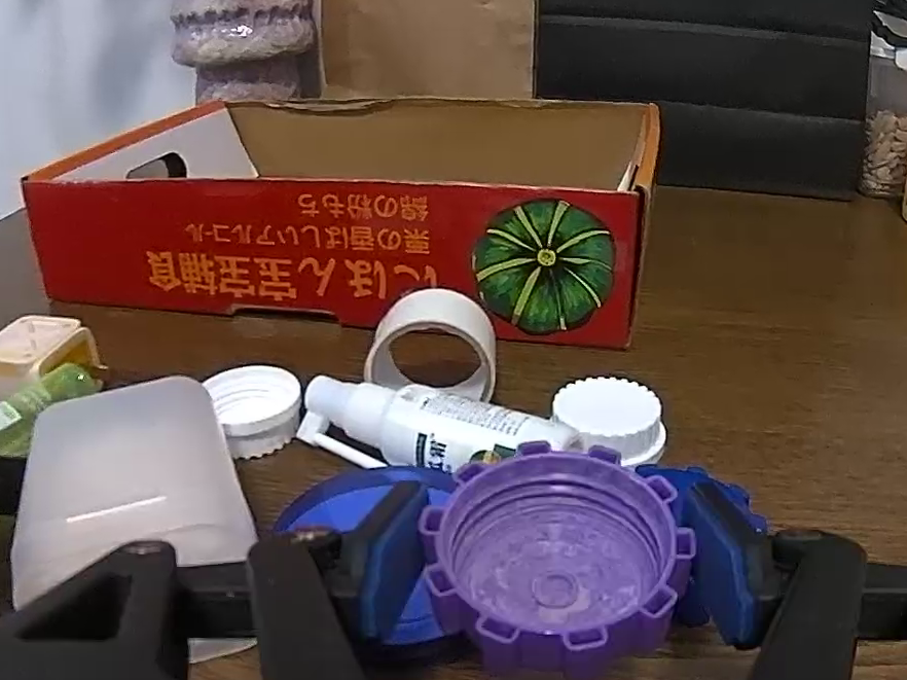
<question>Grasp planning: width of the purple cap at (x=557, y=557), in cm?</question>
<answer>About 4.5 cm across.</answer>
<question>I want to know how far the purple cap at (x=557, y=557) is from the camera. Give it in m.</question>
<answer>About 0.135 m from the camera.</answer>
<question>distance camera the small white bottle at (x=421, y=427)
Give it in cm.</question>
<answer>The depth is 22.8 cm.</answer>
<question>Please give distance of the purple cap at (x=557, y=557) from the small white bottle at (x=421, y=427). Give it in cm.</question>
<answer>They're about 10.3 cm apart.</answer>
